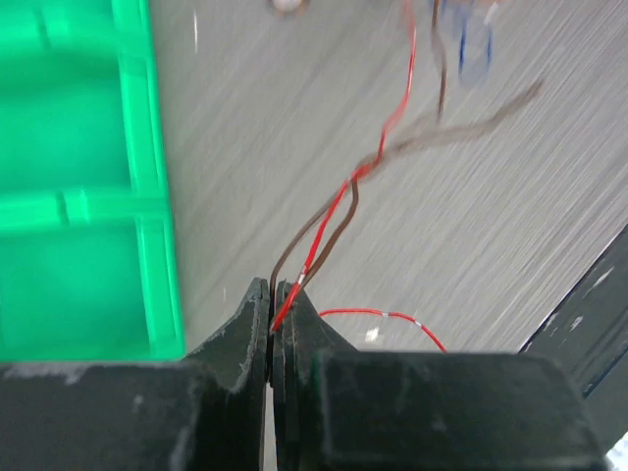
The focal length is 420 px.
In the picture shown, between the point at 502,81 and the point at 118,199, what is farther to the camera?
the point at 502,81

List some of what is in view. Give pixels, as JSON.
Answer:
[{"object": "red wire", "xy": [363, 169]}, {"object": "dark brown wire", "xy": [336, 236]}]

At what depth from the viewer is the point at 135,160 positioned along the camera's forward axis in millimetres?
305

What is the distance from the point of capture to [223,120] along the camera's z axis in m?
0.350

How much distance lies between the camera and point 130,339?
13.72 inches

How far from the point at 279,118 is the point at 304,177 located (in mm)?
53

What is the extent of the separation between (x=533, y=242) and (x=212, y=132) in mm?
277

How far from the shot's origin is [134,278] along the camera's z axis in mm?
351

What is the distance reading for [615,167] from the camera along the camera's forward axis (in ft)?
1.153

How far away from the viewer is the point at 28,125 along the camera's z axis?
34.7cm

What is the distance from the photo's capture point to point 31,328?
351mm

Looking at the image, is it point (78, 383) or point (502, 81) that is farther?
point (502, 81)

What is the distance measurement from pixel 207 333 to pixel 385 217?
0.177 meters

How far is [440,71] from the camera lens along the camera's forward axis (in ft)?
1.145

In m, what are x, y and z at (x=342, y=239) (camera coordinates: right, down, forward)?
(0.023, 0.004, 0.353)

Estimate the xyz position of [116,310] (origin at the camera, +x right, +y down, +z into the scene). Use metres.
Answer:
(-0.169, 0.064, 0.351)

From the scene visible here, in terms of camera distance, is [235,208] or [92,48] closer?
[92,48]

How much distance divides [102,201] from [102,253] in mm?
87
